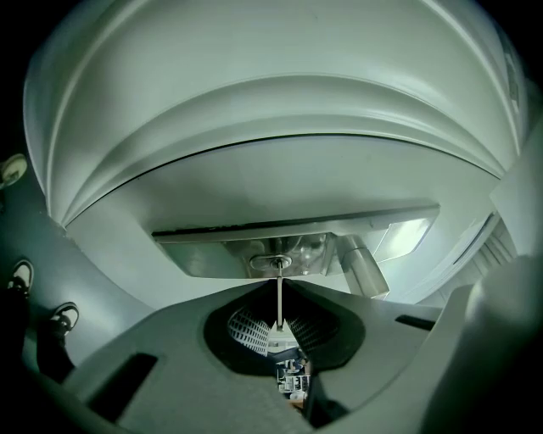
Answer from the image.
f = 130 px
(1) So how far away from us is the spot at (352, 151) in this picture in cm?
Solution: roughly 7 cm
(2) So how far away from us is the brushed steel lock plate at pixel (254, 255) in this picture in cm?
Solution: roughly 12 cm
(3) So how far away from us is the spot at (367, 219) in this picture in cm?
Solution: roughly 10 cm
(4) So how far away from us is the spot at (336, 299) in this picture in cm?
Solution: roughly 6 cm
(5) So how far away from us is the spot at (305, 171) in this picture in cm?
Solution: roughly 8 cm
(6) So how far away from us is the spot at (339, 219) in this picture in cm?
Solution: roughly 10 cm
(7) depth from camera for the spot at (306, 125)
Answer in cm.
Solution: roughly 6 cm
